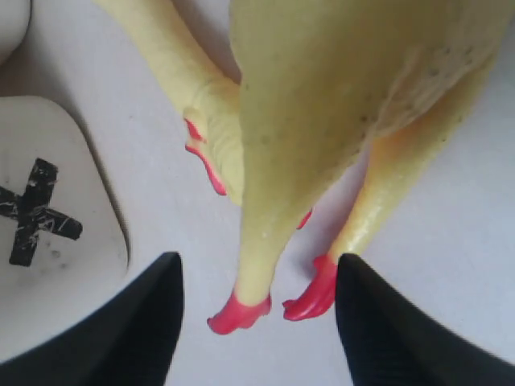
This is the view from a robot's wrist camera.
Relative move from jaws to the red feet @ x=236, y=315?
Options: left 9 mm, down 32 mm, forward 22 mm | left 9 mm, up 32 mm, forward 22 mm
left 9 mm, down 32 mm, forward 22 mm

